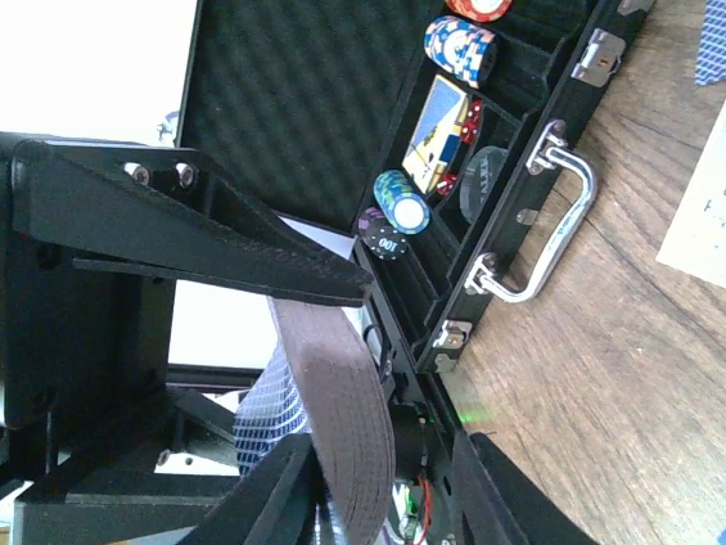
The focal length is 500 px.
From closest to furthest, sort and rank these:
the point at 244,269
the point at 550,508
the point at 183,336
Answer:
the point at 550,508 → the point at 244,269 → the point at 183,336

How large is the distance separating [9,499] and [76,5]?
469mm

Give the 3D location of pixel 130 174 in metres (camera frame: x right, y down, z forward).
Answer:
(-0.054, -0.023, 0.117)

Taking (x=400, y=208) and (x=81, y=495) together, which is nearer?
(x=81, y=495)

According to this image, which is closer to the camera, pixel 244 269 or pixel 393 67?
pixel 244 269

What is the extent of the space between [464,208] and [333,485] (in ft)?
1.085

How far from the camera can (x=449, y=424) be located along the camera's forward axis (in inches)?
15.57

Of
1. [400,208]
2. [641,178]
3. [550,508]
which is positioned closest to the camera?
[550,508]

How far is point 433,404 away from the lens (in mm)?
414

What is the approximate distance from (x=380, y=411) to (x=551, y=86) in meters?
0.260

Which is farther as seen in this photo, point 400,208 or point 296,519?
point 400,208

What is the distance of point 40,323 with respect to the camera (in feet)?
0.406

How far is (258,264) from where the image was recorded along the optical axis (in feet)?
0.381

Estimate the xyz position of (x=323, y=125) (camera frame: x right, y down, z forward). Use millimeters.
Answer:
(-40, -149, 510)

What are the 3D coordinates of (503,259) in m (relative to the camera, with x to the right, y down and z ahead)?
(0.099, -0.009, 0.352)

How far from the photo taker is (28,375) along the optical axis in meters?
0.124

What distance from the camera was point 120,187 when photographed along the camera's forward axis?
0.356ft

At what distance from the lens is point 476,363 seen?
383 millimetres

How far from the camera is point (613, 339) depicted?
268 mm

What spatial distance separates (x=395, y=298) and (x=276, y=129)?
210 mm

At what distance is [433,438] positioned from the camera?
397 mm

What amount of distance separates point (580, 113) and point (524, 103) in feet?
0.195
